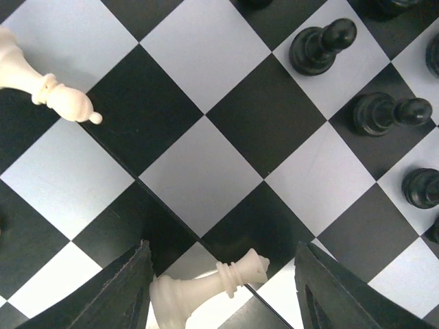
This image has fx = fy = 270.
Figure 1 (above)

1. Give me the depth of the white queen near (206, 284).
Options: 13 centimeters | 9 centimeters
9 centimeters
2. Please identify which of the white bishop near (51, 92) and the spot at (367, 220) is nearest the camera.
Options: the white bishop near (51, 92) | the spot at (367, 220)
the white bishop near (51, 92)
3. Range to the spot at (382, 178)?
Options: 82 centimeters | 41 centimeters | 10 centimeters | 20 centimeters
10 centimeters
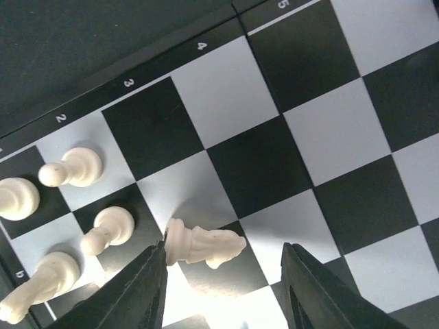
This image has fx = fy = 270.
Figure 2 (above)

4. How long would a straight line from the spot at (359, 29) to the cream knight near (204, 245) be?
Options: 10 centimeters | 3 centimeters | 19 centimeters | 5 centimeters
10 centimeters
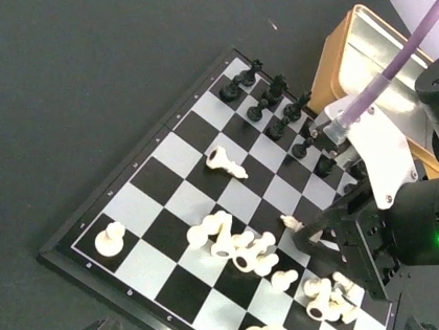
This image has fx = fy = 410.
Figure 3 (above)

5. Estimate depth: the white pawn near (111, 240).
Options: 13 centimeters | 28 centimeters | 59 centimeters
28 centimeters
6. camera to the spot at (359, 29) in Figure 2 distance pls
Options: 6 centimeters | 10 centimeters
10 centimeters
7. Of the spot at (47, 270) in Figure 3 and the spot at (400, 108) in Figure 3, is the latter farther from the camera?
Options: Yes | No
Yes
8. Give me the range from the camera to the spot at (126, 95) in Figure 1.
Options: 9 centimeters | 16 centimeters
9 centimeters
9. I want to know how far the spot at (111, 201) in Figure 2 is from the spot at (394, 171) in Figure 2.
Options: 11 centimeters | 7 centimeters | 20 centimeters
11 centimeters
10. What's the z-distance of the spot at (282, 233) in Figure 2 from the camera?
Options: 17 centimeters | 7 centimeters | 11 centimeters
11 centimeters
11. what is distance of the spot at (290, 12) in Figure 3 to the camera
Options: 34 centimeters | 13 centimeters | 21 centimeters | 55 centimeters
55 centimeters
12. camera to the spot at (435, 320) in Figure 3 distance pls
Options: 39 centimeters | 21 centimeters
39 centimeters
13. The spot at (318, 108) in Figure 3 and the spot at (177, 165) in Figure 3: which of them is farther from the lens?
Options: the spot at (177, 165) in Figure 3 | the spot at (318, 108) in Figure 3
the spot at (318, 108) in Figure 3
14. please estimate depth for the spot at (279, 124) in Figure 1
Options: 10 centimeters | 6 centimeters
10 centimeters
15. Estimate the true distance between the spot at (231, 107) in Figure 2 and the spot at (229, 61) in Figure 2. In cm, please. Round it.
2 centimeters
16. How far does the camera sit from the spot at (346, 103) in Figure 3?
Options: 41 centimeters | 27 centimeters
27 centimeters
